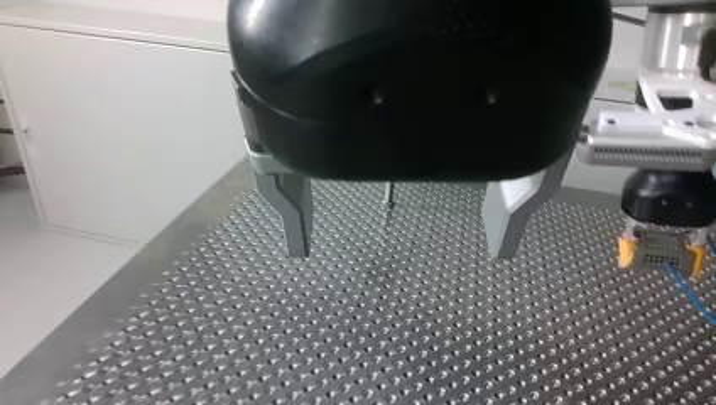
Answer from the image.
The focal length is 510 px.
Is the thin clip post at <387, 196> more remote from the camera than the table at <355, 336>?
Yes
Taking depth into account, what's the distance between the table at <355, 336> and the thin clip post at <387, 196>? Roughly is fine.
roughly 28 cm
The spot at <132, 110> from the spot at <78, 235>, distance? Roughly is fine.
Approximately 57 cm.
